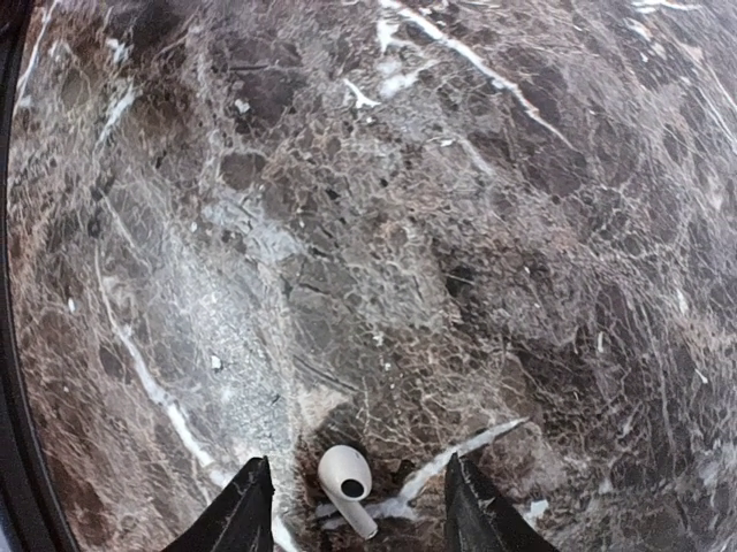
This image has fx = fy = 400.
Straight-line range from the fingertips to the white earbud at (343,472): 0.5 cm.
